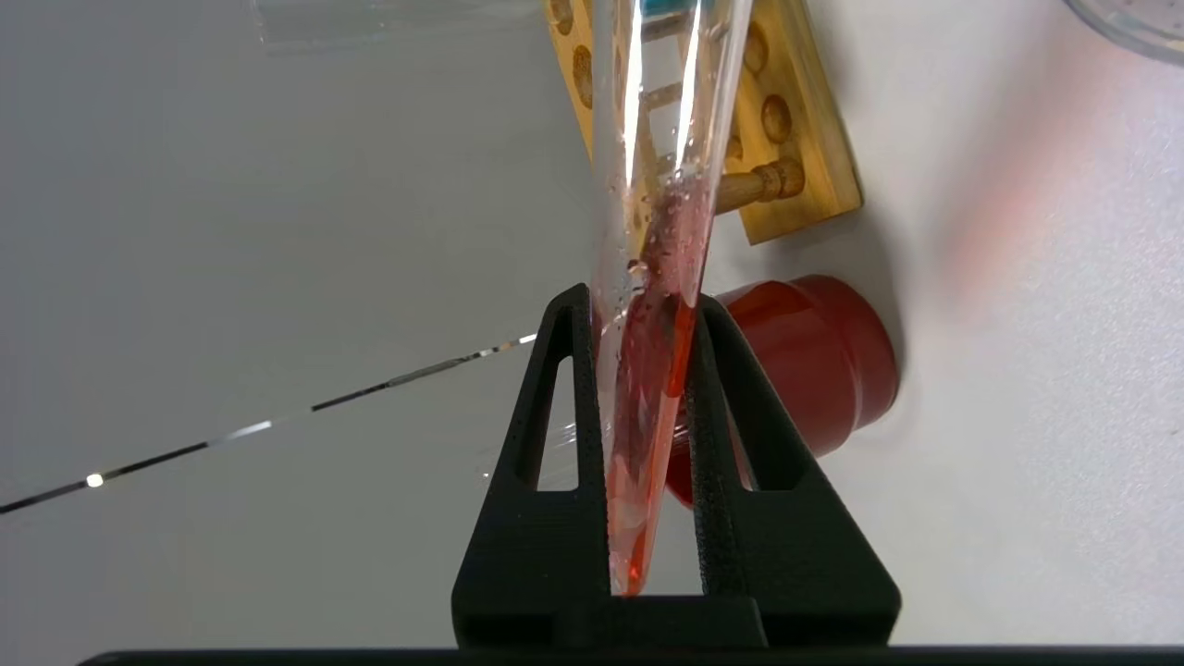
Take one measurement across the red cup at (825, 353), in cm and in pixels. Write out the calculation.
Actual size ≈ 6.6 cm
Edges: (782, 282), (868, 424)
Size in pixels = sqrt((868 - 782)^2 + (424 - 282)^2) = 166 px
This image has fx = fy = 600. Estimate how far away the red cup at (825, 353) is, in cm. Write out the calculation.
Distance from the camera = focal length * actual size / size in pixels = 600 * 6.6 / 166 = 23.9 cm
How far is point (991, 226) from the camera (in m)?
0.183
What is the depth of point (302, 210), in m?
0.384
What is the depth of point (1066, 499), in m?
0.188
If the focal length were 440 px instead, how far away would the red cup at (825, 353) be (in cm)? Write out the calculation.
Distance from the camera = focal length * actual size / size in pixels = 440 * 6.6 / 166 = 17.5 cm
